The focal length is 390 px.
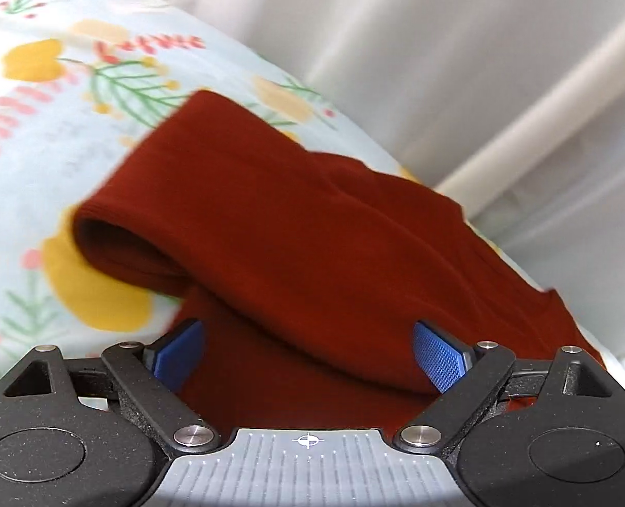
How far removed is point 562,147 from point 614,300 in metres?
0.269

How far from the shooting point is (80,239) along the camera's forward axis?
156 mm

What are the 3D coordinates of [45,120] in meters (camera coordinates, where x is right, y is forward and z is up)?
(-0.170, 0.191, 0.082)

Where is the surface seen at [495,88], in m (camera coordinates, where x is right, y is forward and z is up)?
(0.186, 0.336, 0.165)

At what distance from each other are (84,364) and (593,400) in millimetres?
121

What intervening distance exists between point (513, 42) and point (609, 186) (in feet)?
0.691

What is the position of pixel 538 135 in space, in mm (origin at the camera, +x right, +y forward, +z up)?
(223, 322, 114)

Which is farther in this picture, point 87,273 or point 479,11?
point 479,11

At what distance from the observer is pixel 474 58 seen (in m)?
0.325

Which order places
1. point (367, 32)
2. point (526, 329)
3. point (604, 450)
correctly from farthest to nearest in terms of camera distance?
1. point (367, 32)
2. point (526, 329)
3. point (604, 450)

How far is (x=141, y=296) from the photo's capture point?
16.9 centimetres

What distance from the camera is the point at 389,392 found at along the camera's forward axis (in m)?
0.191

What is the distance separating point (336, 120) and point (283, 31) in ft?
0.400

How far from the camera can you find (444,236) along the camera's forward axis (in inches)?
12.41

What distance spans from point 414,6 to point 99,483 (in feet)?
1.302

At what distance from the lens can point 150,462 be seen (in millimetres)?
54

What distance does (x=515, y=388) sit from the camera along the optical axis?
8.2 centimetres

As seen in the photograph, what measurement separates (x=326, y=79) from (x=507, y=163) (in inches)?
8.29

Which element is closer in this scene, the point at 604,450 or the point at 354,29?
the point at 604,450

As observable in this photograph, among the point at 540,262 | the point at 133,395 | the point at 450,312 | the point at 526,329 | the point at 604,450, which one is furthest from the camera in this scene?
the point at 540,262

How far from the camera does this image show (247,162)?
0.209 metres

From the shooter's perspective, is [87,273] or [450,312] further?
[450,312]

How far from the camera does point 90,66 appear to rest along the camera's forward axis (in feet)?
0.773
